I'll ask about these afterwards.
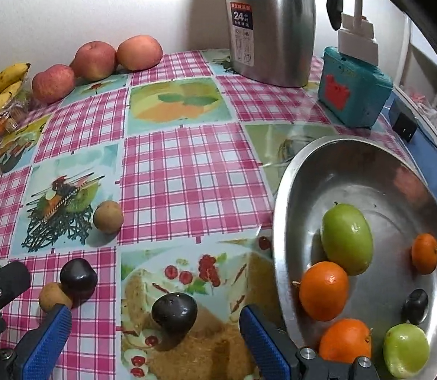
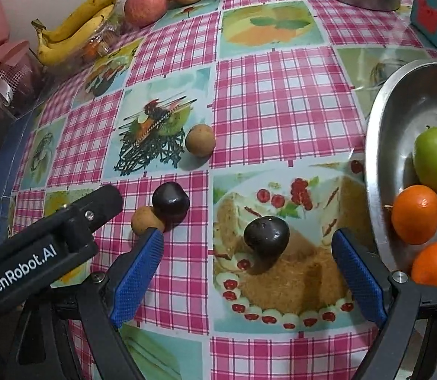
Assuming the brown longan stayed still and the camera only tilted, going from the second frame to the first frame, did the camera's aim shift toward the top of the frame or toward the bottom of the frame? toward the top of the frame
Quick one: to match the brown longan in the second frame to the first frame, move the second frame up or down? down
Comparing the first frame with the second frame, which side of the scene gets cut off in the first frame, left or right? left
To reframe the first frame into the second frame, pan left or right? left
